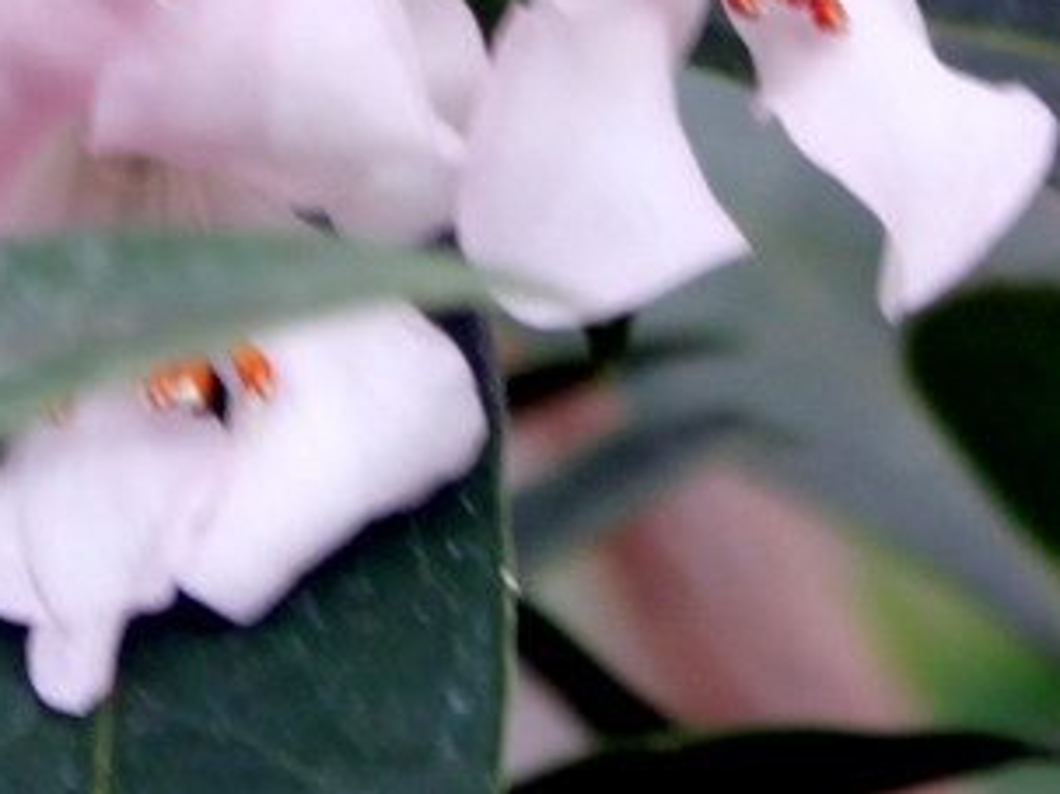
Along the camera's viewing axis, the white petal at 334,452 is 222 mm out.
